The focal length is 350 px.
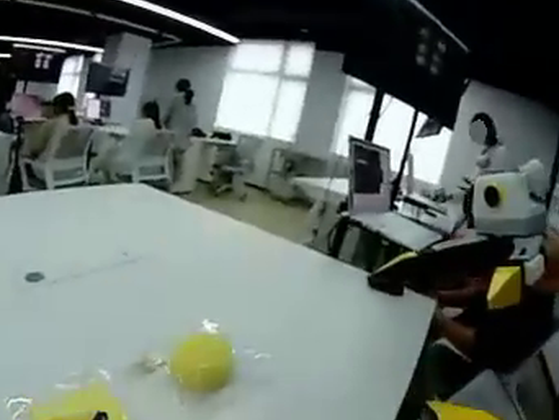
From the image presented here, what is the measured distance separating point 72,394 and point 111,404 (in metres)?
0.043

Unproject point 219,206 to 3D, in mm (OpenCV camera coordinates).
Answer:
(-762, -48, 4400)

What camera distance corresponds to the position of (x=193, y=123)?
13.092ft

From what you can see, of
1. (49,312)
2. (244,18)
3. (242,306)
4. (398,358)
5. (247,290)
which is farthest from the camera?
(244,18)

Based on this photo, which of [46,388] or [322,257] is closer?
[46,388]

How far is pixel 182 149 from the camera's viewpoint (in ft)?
13.295

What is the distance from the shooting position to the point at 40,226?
70.7 centimetres

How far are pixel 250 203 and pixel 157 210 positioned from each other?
3872 mm

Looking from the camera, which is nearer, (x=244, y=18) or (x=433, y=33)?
(x=433, y=33)

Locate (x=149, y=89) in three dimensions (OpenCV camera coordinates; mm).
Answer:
(-2709, -2644, 6710)

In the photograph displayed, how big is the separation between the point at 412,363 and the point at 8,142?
3393mm

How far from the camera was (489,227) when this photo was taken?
0.311 meters

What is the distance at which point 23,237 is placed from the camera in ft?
2.068

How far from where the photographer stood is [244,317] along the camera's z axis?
55.5 centimetres

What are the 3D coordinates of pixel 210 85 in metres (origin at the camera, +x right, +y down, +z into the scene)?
(-1.247, -2.317, 6.025)

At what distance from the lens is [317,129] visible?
528.1cm

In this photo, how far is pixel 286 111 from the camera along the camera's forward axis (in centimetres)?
546.1

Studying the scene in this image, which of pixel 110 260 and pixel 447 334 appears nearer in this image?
pixel 110 260

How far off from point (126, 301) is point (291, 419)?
328 mm

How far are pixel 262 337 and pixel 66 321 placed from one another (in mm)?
305

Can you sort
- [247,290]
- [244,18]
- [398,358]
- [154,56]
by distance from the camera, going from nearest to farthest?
[398,358] → [247,290] → [244,18] → [154,56]

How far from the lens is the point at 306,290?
72.2cm

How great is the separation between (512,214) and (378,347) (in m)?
0.366
